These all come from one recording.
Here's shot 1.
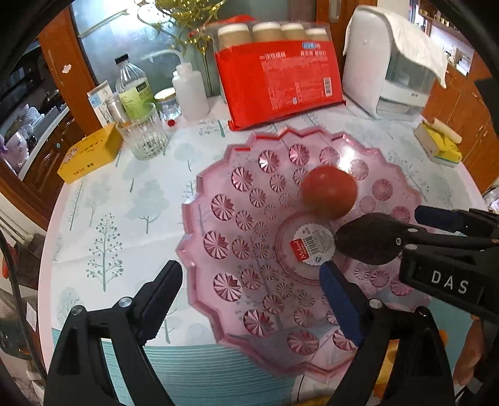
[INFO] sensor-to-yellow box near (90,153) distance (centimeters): 30
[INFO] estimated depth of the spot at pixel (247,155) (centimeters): 22
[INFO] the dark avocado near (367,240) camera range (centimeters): 16
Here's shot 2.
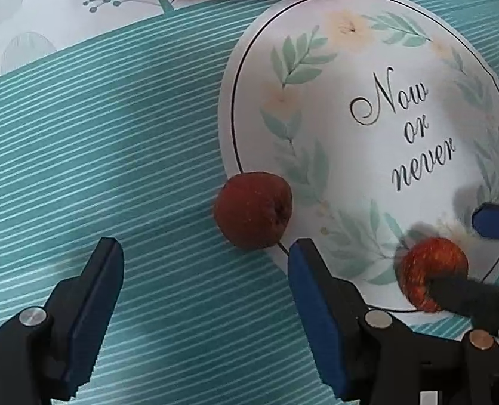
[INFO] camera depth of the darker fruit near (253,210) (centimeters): 14
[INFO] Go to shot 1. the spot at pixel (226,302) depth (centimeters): 14
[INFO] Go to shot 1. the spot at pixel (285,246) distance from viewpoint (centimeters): 22
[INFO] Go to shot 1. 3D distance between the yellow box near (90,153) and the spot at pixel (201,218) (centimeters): 35
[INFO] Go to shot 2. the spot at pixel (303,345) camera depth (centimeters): 16
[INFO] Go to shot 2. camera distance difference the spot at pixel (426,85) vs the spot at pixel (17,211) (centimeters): 5
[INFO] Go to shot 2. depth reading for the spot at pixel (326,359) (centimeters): 8
